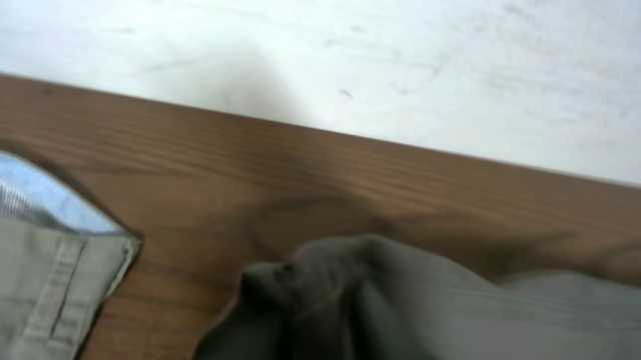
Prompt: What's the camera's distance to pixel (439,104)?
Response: about 25.7 centimetres

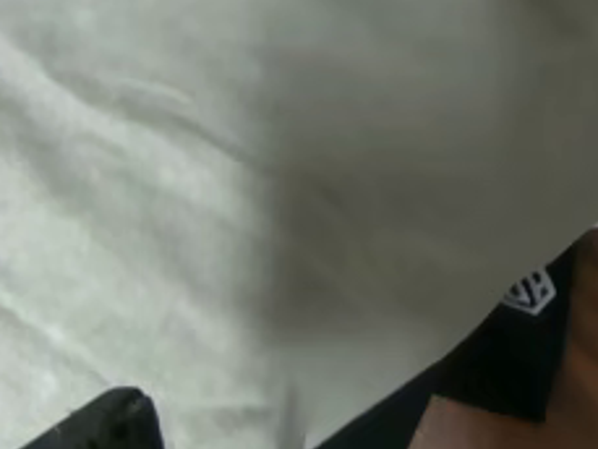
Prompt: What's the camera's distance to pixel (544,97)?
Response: about 19.2 centimetres

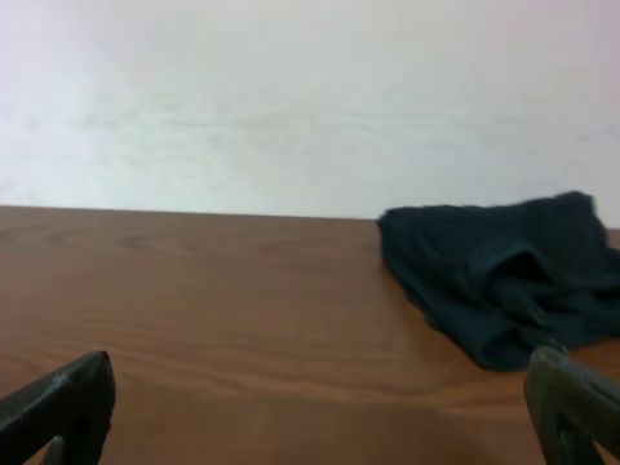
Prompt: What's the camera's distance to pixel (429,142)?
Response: about 57.1 centimetres

